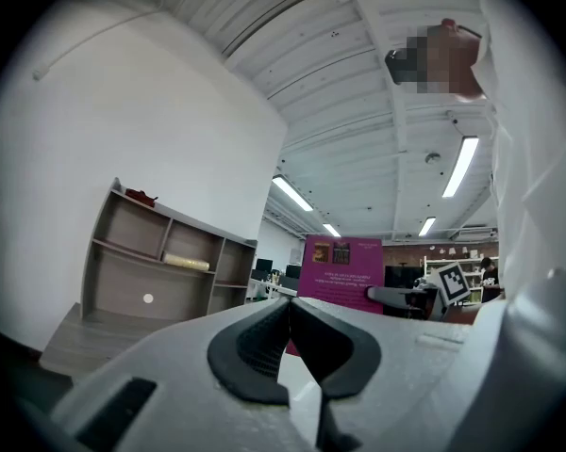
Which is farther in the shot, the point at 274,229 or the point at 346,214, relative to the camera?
the point at 274,229

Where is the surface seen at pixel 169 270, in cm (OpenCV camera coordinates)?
(-62.5, 24.1, 64.6)

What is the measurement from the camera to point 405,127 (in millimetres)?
1045

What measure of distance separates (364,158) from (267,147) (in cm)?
153.5

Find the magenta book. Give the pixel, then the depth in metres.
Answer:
[343, 271], 0.248 metres

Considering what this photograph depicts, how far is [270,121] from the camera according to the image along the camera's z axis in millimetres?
1361

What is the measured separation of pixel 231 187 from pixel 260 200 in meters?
0.30

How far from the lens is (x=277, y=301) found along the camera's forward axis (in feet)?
0.32

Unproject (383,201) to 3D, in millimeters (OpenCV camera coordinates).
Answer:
(2250, -556, 2769)

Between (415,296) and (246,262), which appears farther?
(246,262)

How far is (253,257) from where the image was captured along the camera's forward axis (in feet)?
3.20

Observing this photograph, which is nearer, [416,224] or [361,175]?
[361,175]

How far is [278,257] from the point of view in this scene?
5364 millimetres

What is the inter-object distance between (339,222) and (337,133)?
3116mm

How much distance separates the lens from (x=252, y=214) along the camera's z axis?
1.15m

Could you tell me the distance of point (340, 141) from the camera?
172.7 centimetres

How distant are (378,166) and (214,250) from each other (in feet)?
8.26

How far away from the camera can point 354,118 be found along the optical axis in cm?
135.5
